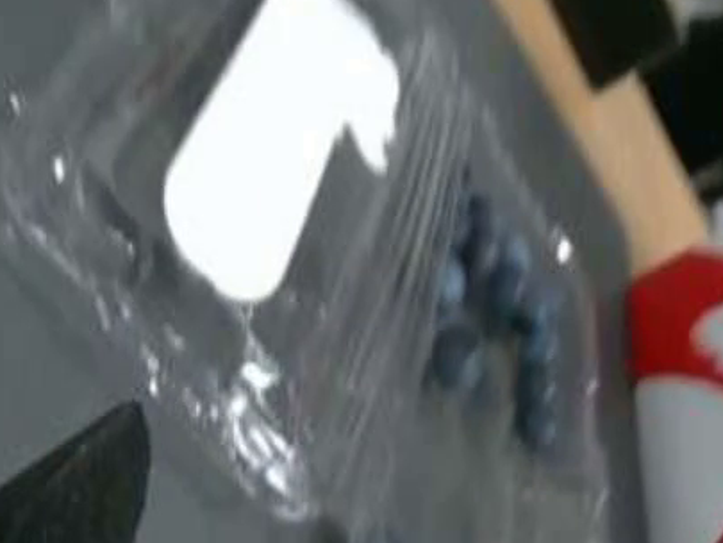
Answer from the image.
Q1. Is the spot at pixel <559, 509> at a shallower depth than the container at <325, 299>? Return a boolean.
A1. False

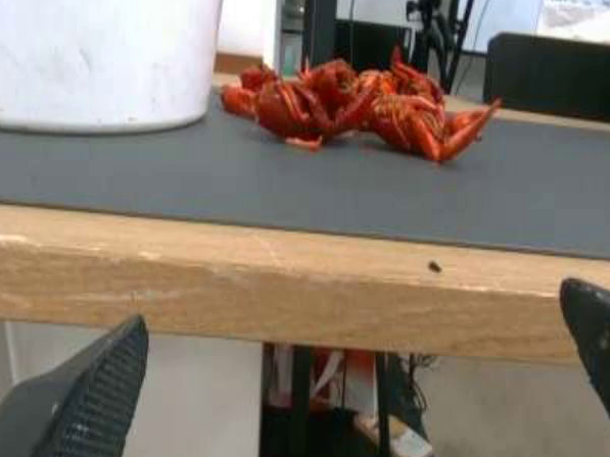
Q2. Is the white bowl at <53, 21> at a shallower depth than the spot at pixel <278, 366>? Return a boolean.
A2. True

